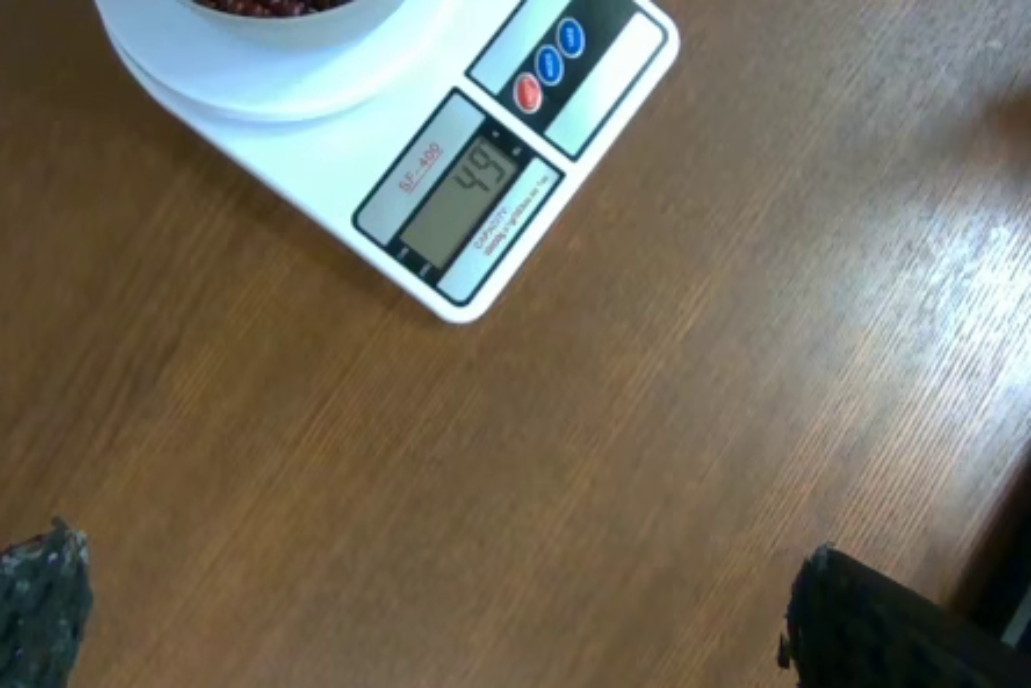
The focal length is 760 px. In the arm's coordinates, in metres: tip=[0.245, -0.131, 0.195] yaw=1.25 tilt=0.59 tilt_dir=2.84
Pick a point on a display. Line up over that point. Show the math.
Display: pixel (463, 194)
Spot straight below the gripper: (457, 471)
Gap right in the picture ~ 0.001 m
Gap up in the picture ~ 0.107 m
Picture right, in the arm's axes = (cos(yaw), sin(yaw)) = (cos(1.25), sin(1.25)) = (0.315, 0.949)
Picture up, in the arm's axes = (-sin(yaw), cos(yaw)) = (-0.949, 0.315)
Move = gap right * picture right + gap up * picture up = 0.001 * (0.315, 0.949) + 0.107 * (-0.949, 0.315) = (-0.101, 0.035) m
Target = tip + move = (0.245, -0.131) + (-0.101, 0.035) = (0.144, -0.096) m
Length of the move = sqrt((-0.101)**2 + 0.035**2) = 0.107 m
Lined up before the move (within 0.02 m)? 0.107 >= 0.02, so no
